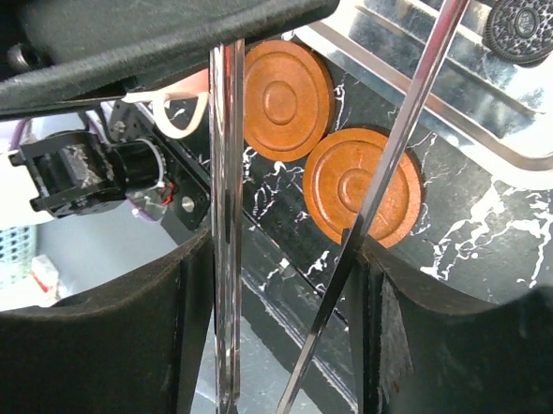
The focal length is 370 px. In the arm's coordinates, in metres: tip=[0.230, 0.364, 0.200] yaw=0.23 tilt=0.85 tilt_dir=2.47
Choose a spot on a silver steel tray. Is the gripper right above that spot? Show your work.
Silver steel tray: pixel (523, 123)
Going straight down, the gripper lands at: (280, 234)
Offset right in the image ~ 0.070 m
Offset up in the image ~ 0.039 m
Image right, in the arm's axes = (cos(yaw), sin(yaw)) = (cos(0.23), sin(0.23)) = (0.974, 0.228)
Image up, in the arm's axes = (-sin(yaw), cos(yaw)) = (-0.228, 0.974)
Move = offset right * image right + offset up * image up = 0.070 * (0.974, 0.228) + 0.039 * (-0.228, 0.974) = (0.059, 0.054) m
New position = tip + move = (0.230, 0.364) + (0.059, 0.054) = (0.289, 0.418) m
Length of the move = sqrt(0.059**2 + 0.054**2) = 0.080 m
Lined up (within 0.02 m)? 0.080 >= 0.02, so no
